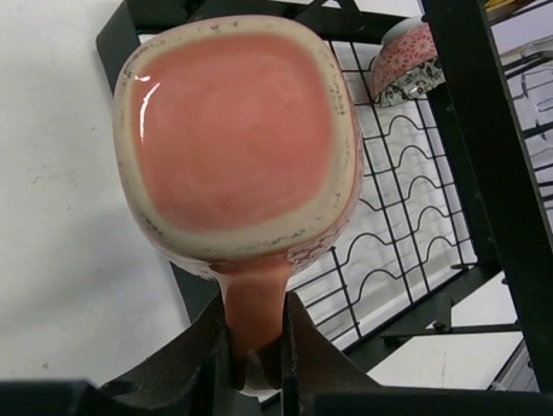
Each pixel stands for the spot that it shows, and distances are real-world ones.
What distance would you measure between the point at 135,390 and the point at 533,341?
142 millimetres

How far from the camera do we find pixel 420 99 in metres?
0.572

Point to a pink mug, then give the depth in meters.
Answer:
[236, 144], 0.088 meters

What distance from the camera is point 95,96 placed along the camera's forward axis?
1.066 ft

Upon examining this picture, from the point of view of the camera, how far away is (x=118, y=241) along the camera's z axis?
0.313 meters

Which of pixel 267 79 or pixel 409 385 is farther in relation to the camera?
pixel 409 385

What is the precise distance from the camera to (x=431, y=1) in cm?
16.1

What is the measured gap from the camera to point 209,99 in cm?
8.8

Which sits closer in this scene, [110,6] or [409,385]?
[110,6]

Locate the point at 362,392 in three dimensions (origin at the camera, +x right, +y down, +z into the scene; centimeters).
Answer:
(0.6, 1.3, 3.3)

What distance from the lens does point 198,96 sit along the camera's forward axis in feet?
0.287

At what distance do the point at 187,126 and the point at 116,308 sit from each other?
0.804 ft

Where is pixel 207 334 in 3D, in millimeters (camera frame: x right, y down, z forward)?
(-15, 28, 102)

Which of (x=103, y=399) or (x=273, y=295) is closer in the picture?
(x=103, y=399)

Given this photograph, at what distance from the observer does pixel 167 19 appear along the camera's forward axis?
320mm

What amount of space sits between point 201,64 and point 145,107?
0.013m

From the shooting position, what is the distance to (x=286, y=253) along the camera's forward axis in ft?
0.303

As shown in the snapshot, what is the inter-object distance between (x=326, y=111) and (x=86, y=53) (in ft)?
0.948
